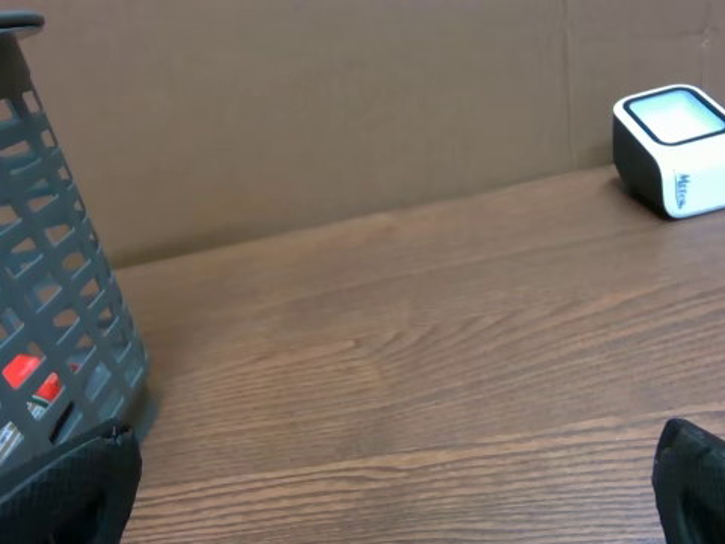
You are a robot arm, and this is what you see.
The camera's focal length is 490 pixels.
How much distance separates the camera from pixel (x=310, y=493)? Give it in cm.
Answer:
29.4
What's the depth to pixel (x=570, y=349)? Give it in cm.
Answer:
33.7
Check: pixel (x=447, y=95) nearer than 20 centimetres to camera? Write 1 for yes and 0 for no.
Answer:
0
